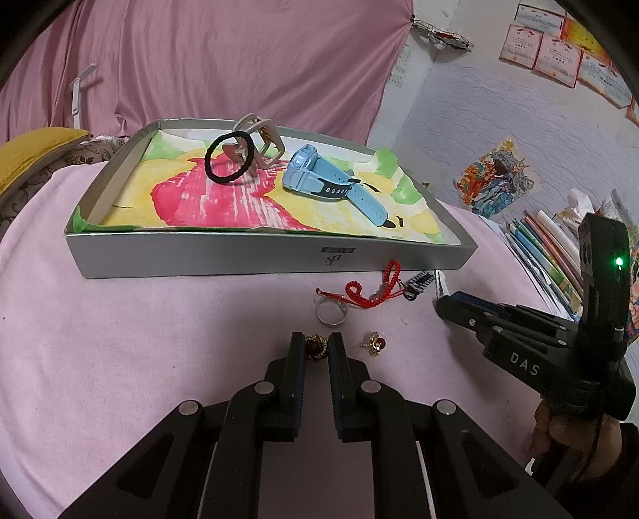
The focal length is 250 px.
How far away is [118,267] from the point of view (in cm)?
10.5

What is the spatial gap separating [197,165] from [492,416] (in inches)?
13.86

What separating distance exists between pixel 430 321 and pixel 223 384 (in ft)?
0.497

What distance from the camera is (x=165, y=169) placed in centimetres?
19.6

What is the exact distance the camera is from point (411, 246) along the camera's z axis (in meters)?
0.171

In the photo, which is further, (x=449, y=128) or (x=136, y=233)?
(x=449, y=128)

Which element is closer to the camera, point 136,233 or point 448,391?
point 136,233

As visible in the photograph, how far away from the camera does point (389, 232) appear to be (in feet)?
0.774

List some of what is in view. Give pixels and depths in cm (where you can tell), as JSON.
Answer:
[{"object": "grey box", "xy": [208, 262], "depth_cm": 12.7}, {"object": "green indicator light", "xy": [618, 262]}, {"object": "pink cloth", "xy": [120, 351], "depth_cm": 8.9}]

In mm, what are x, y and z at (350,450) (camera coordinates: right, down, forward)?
(16, 82, 96)

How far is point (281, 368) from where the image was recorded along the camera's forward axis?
8.9 cm

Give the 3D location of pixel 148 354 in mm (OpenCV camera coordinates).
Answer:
(-81, 37, 95)

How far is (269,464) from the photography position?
0.270ft

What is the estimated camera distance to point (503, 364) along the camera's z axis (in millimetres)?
96

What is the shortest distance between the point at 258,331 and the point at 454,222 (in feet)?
0.836

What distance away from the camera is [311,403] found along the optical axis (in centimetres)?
10.9

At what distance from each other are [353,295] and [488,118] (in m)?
1.123
